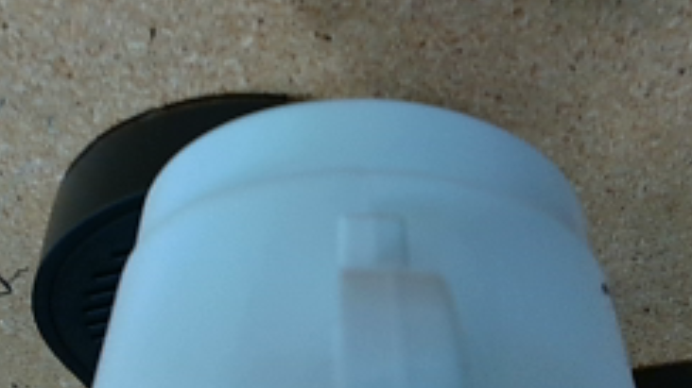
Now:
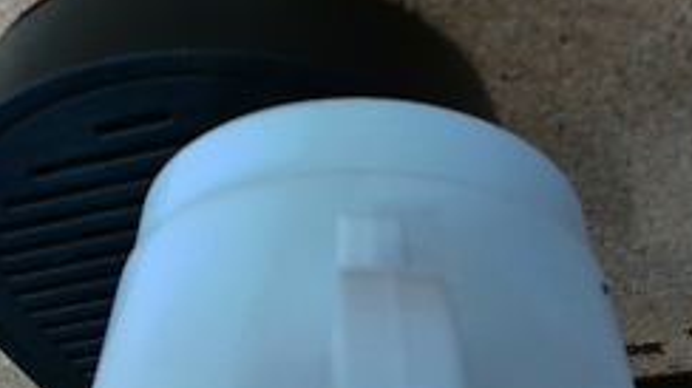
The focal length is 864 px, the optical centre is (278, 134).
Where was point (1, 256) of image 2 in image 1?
[86, 311]
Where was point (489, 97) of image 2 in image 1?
hidden
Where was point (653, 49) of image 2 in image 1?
[553, 147]
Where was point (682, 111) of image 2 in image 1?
[578, 187]
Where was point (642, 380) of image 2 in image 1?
hidden
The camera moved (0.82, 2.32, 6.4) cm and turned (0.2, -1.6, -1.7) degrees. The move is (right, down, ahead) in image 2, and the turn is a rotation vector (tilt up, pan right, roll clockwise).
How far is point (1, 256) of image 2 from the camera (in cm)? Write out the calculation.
Match in image 1: (86, 311)
Lens distortion: small
Corrected for the turn = (86, 311) rotated by (-0.2, 1.6, 1.7) degrees = (106, 308)
Disparity in x = 106 - 1 = 105 px
Pixels from centre = 106 - 278 = -172 px
Depth = (focal length * move right - pixels from centre * move ahead) / disparity = (864 * 0.82 - (-172) * 6.4) / 105 = (708.48 - (-1100.8)) / 105 = 1809.28 / 105 = 17.2 cm
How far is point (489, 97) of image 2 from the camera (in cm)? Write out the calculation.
Match in image 1: hidden, so can't triangulate
Depth ~ 17.5 cm
